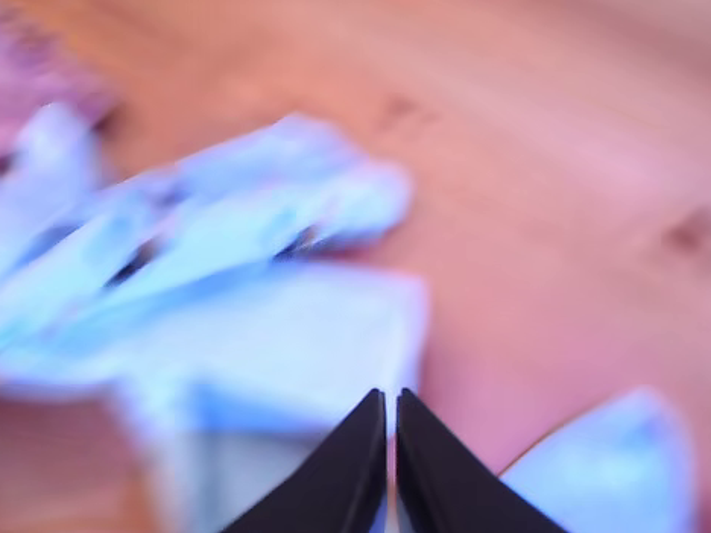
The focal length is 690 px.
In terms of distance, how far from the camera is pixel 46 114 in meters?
0.286

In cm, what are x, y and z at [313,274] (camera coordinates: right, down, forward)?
(-1.6, 0.3, 26.6)

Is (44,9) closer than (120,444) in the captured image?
No

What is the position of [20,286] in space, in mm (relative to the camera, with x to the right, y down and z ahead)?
(-106, 6, 223)

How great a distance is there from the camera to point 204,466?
22.4 centimetres

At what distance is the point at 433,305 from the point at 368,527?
0.594 feet

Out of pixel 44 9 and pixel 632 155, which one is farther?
pixel 44 9

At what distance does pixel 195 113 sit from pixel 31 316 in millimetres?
143

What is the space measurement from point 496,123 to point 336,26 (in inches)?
3.94

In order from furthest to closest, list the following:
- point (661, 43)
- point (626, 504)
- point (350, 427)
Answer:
point (661, 43) > point (626, 504) > point (350, 427)

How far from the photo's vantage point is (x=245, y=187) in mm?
273

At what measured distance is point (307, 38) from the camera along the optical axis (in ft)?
1.153

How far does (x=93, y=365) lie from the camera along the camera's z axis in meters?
0.232

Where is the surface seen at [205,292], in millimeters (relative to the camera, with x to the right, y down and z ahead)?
(-54, 9, 249)

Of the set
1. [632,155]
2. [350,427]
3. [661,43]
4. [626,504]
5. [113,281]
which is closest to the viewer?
[350,427]

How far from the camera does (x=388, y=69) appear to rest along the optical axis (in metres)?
0.340

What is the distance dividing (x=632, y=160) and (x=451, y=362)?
13.0 centimetres

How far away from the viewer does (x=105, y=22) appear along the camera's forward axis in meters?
0.361

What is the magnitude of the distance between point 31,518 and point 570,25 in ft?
1.064

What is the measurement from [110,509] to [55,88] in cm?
18.0

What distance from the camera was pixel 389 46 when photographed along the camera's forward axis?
346mm

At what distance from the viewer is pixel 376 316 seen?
0.255 m

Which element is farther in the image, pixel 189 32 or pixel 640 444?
pixel 189 32
